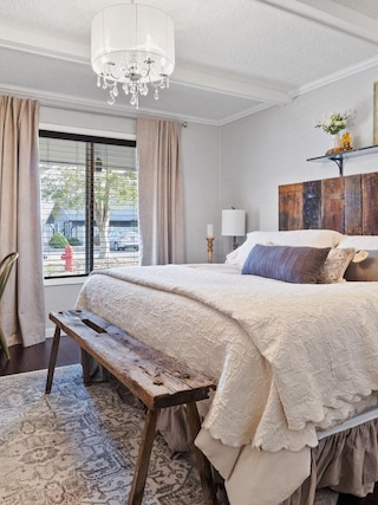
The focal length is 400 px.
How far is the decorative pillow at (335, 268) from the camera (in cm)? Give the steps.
Endpoints: (317, 282), (356, 249)
True size: about 31.8 cm
Size in the image = sqrt((356 - 317)^2 + (282 - 249)^2) = 51 px
Distance = focal length * true size / size in the image = 400 * 31.8 / 51 = 249.4 cm
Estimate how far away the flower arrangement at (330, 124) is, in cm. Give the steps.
Endpoints: (323, 131), (350, 113)
True size: about 27.8 cm
Size in the image = sqrt((350 - 323)^2 + (131 - 113)^2) = 32 px
Distance = focal length * true size / size in the image = 400 * 27.8 / 32 = 347.5 cm
